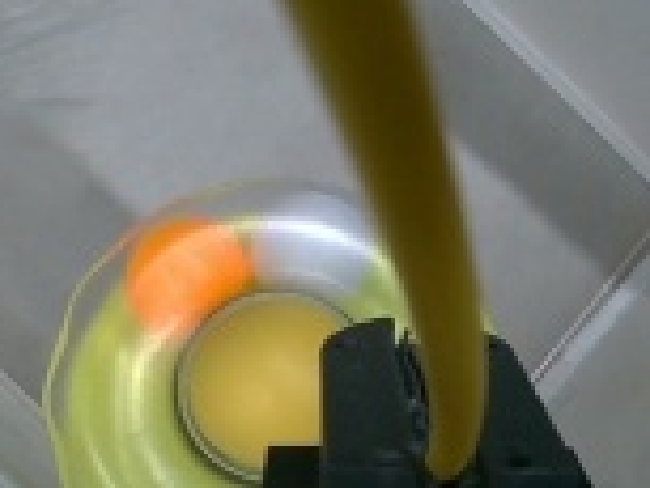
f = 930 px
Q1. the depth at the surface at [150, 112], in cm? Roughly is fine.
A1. 41 cm.

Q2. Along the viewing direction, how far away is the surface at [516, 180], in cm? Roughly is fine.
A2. 43 cm.

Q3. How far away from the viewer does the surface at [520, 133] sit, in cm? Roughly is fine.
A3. 43 cm.

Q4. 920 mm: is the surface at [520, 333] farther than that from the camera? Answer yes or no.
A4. No.

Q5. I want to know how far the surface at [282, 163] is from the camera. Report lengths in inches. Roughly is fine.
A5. 16 in.

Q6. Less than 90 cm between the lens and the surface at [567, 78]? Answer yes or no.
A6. Yes.

